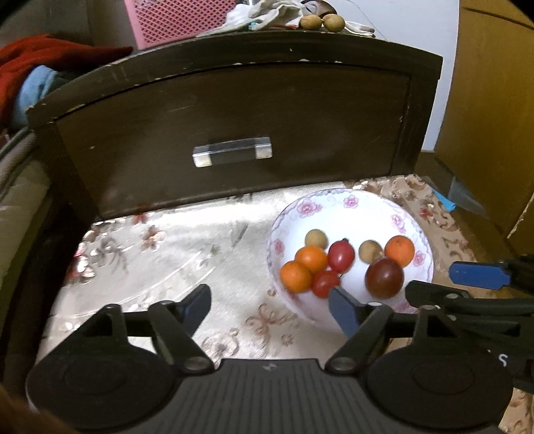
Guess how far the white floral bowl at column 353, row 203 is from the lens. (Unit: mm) 292
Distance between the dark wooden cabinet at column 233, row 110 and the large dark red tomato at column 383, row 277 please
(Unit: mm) 226
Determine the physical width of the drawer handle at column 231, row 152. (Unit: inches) 1.0
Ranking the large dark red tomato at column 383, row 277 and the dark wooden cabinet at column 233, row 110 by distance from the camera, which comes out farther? dark wooden cabinet
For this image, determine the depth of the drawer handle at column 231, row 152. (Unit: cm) 26.3
